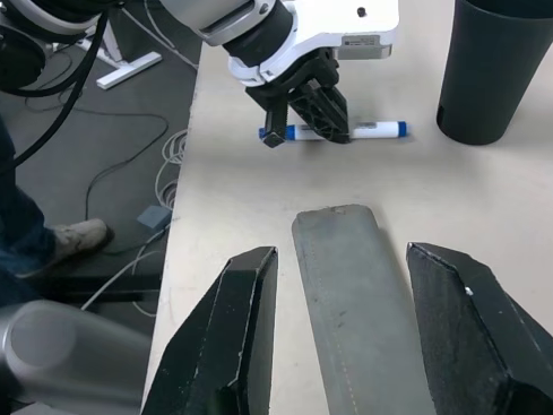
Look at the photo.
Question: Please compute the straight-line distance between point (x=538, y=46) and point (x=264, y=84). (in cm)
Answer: about 17.9cm

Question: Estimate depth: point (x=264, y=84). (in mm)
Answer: about 308mm

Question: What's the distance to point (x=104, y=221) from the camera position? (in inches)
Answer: about 46.4in

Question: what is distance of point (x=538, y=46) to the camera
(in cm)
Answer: about 27.9cm

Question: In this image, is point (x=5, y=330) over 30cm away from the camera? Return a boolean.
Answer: true

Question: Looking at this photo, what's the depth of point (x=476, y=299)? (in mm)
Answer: about 69mm

